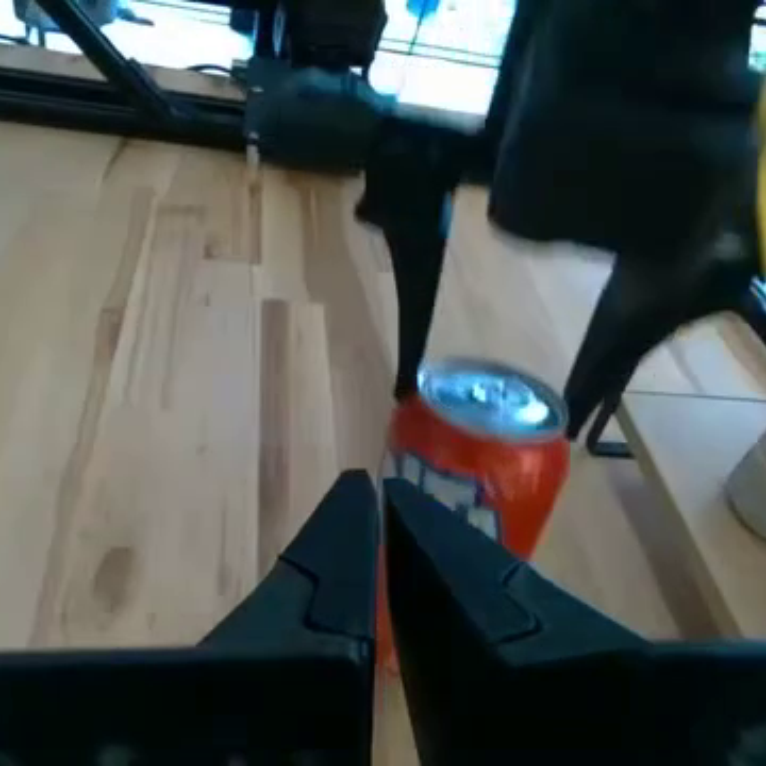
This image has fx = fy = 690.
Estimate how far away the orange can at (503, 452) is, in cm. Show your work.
Real size ≈ 6.4 cm
Endpoints: (412, 398), (561, 488)
Apparent size = √((561 - 412)² + (488 - 398)²) = 174 px
Depth = focal length × real size / apparent size = 690 × 6.4 / 174 = 25.4 cm
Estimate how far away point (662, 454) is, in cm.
37.2
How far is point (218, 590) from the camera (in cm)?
31.9
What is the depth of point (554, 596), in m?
0.07
